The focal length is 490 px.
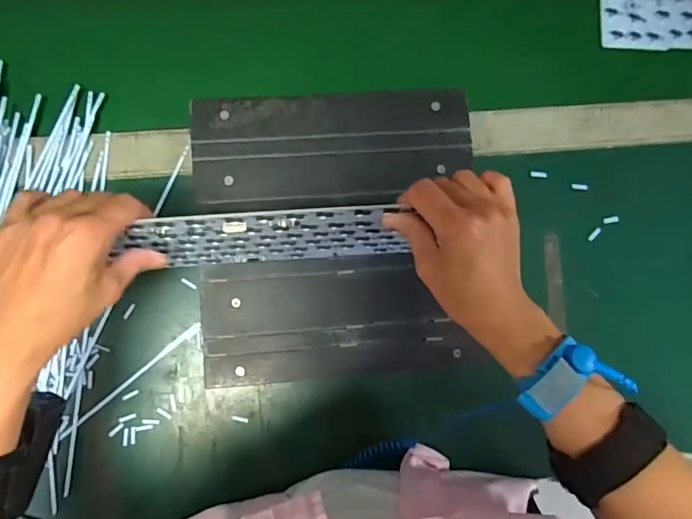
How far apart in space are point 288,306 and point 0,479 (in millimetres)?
233

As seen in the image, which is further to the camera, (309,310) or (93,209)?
(309,310)

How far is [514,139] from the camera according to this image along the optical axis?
0.46 metres

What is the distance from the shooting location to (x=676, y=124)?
0.49m

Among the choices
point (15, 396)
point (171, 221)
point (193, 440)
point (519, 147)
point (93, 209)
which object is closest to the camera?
point (15, 396)

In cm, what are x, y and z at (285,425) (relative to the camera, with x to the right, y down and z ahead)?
(-5.3, 14.6, 42.2)

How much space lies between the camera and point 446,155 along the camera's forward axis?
0.44m

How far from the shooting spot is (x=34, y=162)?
0.41 metres

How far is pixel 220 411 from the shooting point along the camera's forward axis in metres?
0.41

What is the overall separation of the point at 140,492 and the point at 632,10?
652 mm

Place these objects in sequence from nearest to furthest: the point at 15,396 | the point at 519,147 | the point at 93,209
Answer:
1. the point at 15,396
2. the point at 93,209
3. the point at 519,147

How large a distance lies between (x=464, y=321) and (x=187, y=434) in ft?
0.85

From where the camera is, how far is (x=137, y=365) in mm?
416

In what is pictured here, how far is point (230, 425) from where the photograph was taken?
415 mm

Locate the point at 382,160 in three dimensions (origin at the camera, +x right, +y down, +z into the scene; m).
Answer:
(0.032, -0.089, 0.444)

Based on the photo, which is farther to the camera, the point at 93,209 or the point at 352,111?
the point at 352,111

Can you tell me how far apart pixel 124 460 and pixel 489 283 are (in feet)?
1.10

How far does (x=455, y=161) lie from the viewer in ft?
1.46

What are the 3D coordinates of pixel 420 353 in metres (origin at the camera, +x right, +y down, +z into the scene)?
(0.064, 0.083, 0.427)

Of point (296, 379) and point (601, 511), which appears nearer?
point (601, 511)

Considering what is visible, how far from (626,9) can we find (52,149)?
566 millimetres

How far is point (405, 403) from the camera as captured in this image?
1.407ft

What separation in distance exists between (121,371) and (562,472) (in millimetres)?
346
